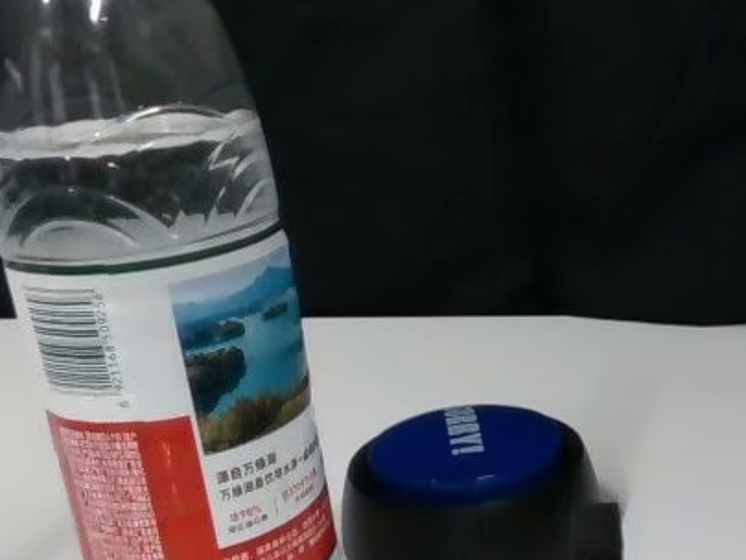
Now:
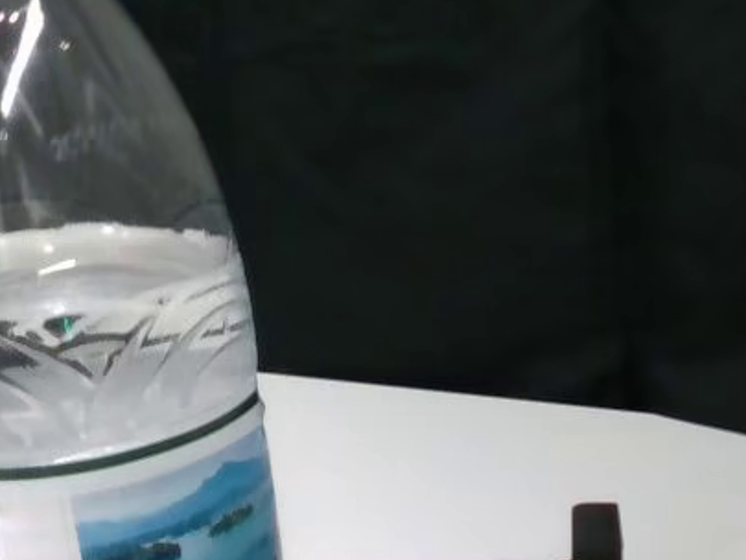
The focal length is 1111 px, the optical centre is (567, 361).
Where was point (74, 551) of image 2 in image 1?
[171, 326]
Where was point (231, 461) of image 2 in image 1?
[271, 266]
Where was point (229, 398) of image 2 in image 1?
[266, 218]
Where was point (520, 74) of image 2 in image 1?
[424, 22]
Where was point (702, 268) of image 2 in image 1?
[598, 180]
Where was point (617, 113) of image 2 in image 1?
[512, 51]
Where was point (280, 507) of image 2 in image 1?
hidden
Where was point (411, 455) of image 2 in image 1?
[360, 365]
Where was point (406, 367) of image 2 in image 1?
[342, 299]
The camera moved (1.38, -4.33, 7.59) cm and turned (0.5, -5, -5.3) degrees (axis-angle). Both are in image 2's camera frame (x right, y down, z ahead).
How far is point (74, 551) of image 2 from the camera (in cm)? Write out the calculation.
Same point in image 1: (171, 326)
Lens distortion: small
With the camera's turn undone = (171, 326) rotated by (-0.5, 5, 5.3) degrees = (282, 305)
Shift in y = 305 - 551 = -246 px
Pixels from centre = 305 - 361 = -56 px
Depth = (focal length * move down - pixels from centre * move ahead) / shift = (1111 * (-4.33) - (-56) * 7.59) / (-246) = (-4810.63 - (-425.04)) / (-246) = -4385.59 / (-246) = 17.8 cm
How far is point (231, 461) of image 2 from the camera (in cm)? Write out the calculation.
Same point in image 1: (271, 266)
Lens distortion: small
With the camera's turn undone = (271, 266) rotated by (-0.5, 5, 5.3) degrees = (382, 255)
Shift in y = 255 - 461 = -206 px
Pixels from centre = 255 - 361 = -106 px
Depth = (focal length * move down - pixels from centre * move ahead) / shift = (1111 * (-4.33) - (-106) * 7.59) / (-206) = (-4810.63 - (-804.54)) / (-206) = -4006.09 / (-206) = 19.4 cm
